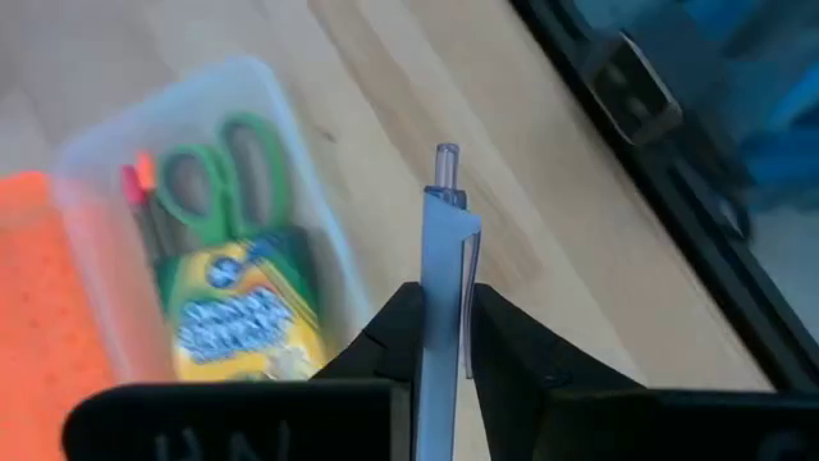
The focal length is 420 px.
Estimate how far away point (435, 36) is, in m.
0.237
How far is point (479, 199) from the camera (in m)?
0.226
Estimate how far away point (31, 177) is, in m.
0.230
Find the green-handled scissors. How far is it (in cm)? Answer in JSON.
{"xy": [232, 172], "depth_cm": 23.6}
